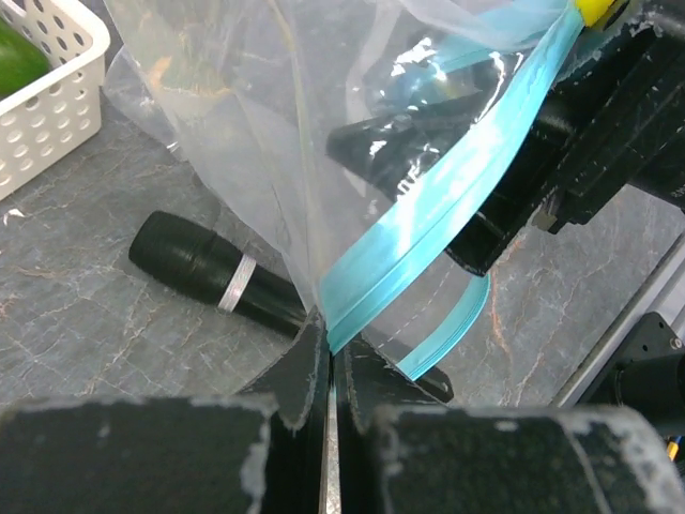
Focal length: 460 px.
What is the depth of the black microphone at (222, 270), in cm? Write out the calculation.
True size: about 3.9 cm
Endpoints: (206, 303), (235, 247)
Size in pixels = sqrt((235 - 206)^2 + (303 - 247)^2) = 63 px
Distance = focal length * true size / size in pixels = 460 * 3.9 / 63 = 28.5 cm
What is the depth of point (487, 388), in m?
0.362
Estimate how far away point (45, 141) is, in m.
0.272
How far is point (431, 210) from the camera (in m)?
0.109
